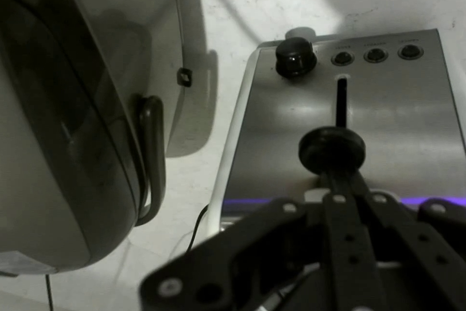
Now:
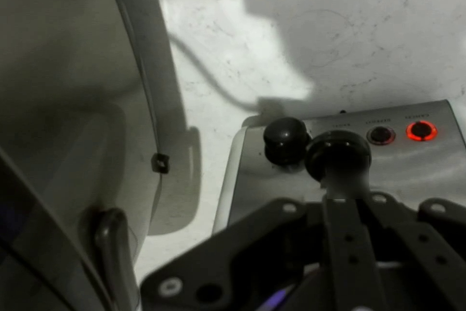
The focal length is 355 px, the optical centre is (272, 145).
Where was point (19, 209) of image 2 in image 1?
[96, 71]
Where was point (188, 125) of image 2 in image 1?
[208, 48]
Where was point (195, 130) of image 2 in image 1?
[214, 53]
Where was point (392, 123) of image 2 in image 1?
[387, 46]
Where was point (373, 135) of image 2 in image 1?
[369, 55]
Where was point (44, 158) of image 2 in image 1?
[110, 38]
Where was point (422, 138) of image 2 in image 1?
[410, 59]
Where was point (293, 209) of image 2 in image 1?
on the gripper
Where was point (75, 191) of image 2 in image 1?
[128, 73]
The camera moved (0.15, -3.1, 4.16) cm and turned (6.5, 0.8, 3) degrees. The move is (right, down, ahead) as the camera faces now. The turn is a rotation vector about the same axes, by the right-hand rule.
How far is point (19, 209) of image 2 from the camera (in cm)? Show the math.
In image 1: (96, 71)
Lens distortion: small
Without the rotation = (96, 71) rotated by (-6.5, -0.8, -3) degrees = (90, 121)
Shift in y = 121 - 209 = -88 px
Pixels from centre = 121 - 145 = -24 px
Depth = (focal length * move down - pixels from centre * move ahead) / shift = (355 * (-3.1) - (-24) * 4.16) / (-88) = (-1100.5 - (-99.84)) / (-88) = -1000.66 / (-88) = 11.4 cm
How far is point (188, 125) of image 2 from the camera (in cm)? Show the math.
In image 1: (208, 48)
Lens distortion: small
Without the rotation = (208, 48) rotated by (-6.5, -0.8, -3) degrees = (201, 93)
Shift in y = 93 - 125 = -32 px
Pixels from centre = 93 - 145 = -52 px
Depth = (focal length * move down - pixels from centre * move ahead) / shift = (355 * (-3.1) - (-52) * 4.16) / (-32) = (-1100.5 - (-216.32)) / (-32) = -884.18 / (-32) = 27.6 cm
